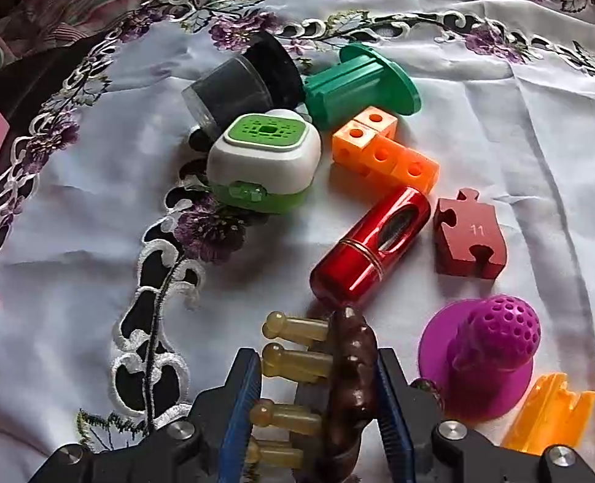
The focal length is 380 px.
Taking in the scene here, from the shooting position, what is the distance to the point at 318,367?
10.7 centimetres

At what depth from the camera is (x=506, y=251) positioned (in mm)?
166

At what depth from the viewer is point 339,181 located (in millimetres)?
213

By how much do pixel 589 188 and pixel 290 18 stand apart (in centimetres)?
29.4

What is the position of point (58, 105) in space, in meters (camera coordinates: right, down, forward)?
(-0.229, -0.132, 0.292)

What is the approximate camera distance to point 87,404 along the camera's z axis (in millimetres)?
154

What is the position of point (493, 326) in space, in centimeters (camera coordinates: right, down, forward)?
(7.2, 3.1, 12.2)

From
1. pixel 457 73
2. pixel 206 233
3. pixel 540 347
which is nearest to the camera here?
pixel 540 347

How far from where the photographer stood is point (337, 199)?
207 mm

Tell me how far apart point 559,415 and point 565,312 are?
59 millimetres

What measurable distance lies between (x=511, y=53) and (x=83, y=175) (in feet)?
1.22

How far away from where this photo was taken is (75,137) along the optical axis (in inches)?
10.28

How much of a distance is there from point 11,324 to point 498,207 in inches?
11.77

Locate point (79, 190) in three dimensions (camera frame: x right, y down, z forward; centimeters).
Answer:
(-15.1, -3.6, 22.8)

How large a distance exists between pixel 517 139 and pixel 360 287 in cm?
16.5

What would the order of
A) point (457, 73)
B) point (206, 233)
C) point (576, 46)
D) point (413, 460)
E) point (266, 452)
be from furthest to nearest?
1. point (576, 46)
2. point (457, 73)
3. point (206, 233)
4. point (266, 452)
5. point (413, 460)

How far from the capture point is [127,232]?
206mm

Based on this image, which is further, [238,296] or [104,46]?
[104,46]

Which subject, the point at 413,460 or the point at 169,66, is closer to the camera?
the point at 413,460

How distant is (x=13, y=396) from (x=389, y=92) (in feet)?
0.94

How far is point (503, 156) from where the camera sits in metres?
0.21

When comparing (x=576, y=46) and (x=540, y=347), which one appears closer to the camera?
(x=540, y=347)

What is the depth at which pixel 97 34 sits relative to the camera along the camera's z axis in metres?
0.38
